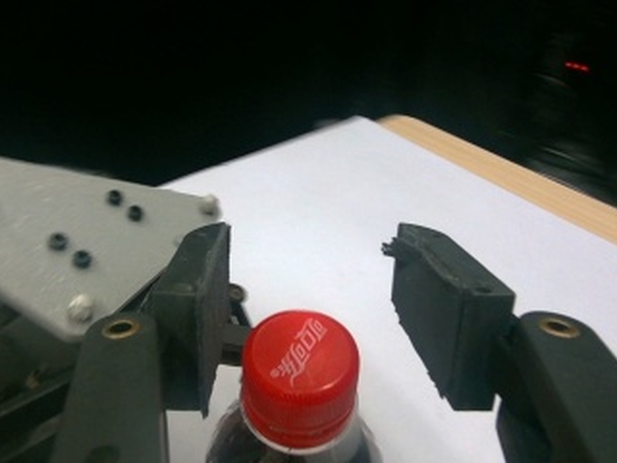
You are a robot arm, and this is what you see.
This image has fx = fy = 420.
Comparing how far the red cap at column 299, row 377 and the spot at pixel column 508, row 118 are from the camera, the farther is the spot at pixel column 508, row 118.
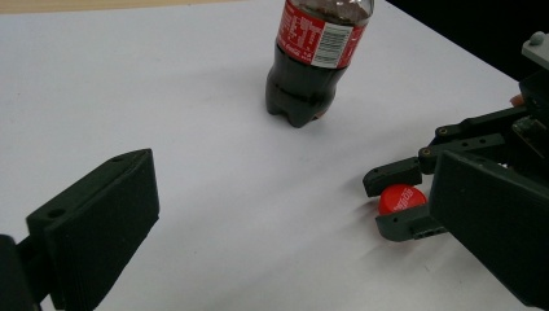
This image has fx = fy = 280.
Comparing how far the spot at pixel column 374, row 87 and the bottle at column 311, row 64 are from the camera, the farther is the spot at pixel column 374, row 87.
